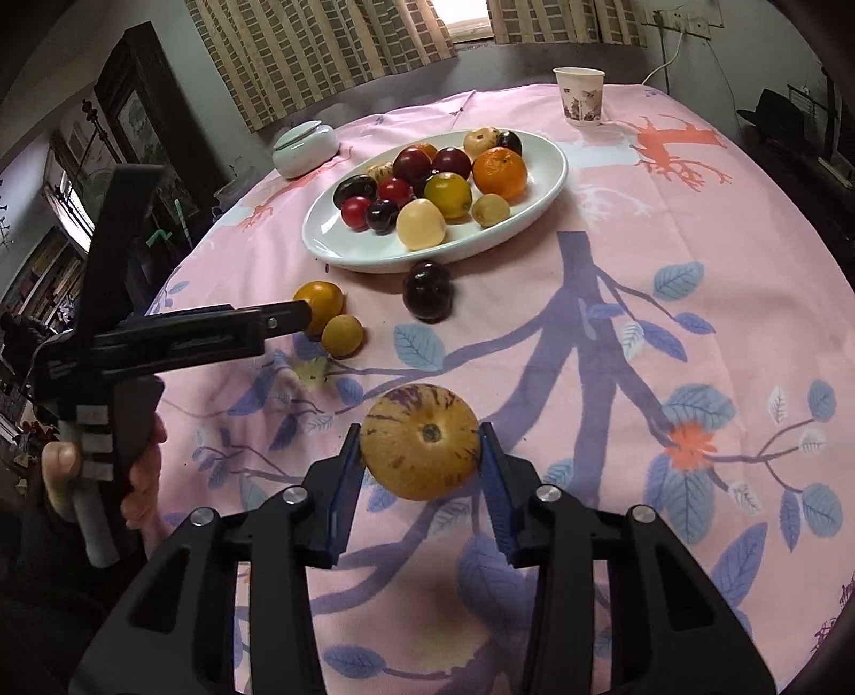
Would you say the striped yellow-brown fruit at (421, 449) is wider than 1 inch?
Yes
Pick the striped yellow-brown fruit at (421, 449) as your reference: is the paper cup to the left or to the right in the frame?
Right
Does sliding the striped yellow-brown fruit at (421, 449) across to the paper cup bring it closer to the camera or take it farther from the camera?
Farther
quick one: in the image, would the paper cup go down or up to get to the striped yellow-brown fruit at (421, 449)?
Down
